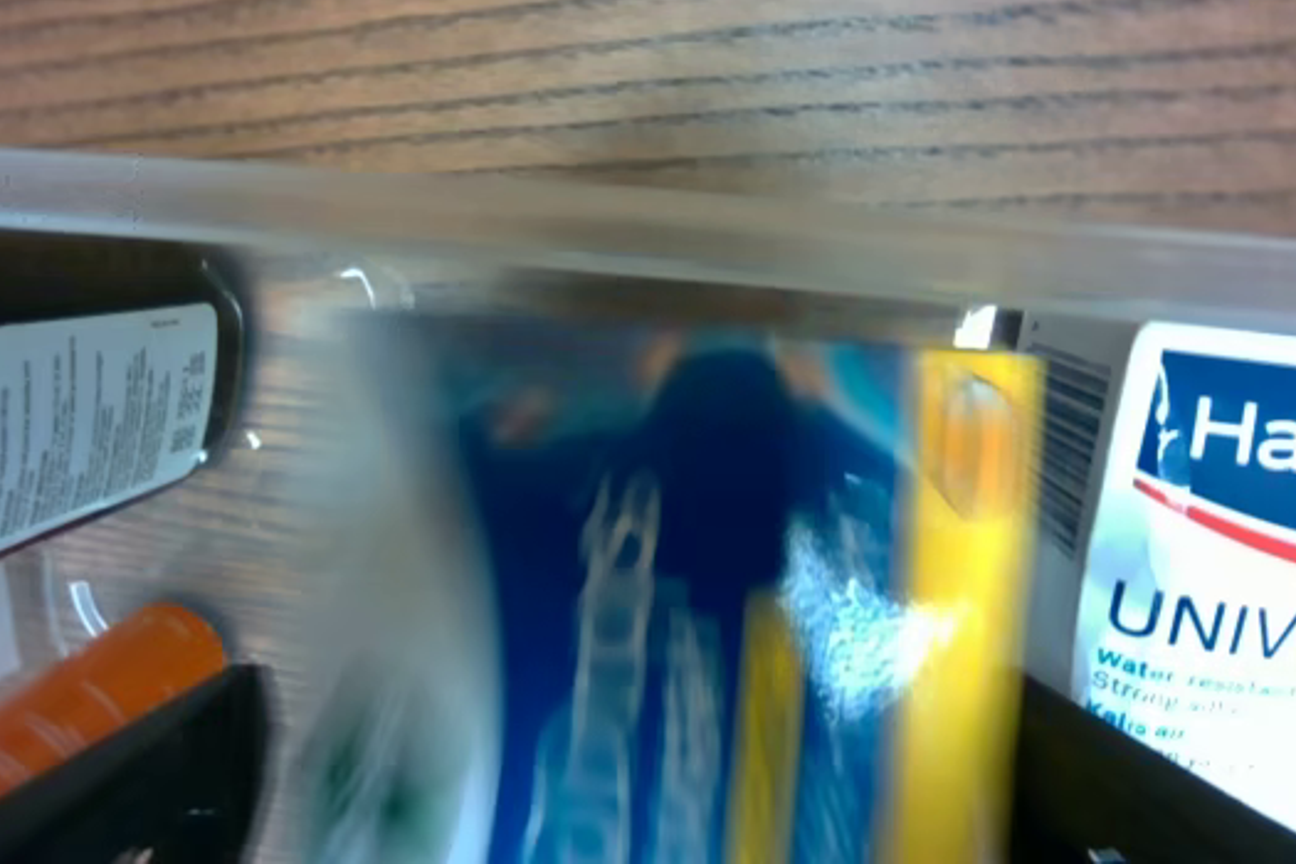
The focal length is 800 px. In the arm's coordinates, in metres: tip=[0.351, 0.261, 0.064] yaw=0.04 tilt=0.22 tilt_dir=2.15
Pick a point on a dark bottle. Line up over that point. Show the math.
Dark bottle: pixel (38, 349)
Spot straight below the gripper: (651, 503)
Offset right in the picture ≈ -0.087 m
Offset up in the picture ≈ 0.037 m
Picture right, in the arm's axes = (cos(yaw), sin(yaw)) = (cos(0.04), sin(0.04)) = (0.999, 0.040)
Picture up, in the arm's axes = (-sin(yaw), cos(yaw)) = (-0.040, 0.999)
Move = offset right · picture right + offset up · picture up = -0.087 · (0.999, 0.040) + 0.037 · (-0.040, 0.999) = (-0.088, 0.033) m
Target = tip + move = (0.351, 0.261) + (-0.088, 0.033) = (0.263, 0.294) m
Distance to move = √((-0.088)² + 0.033²) = 0.094 m
Lined up already (within 0.02 m)? 0.094 ≥ 0.02, so no
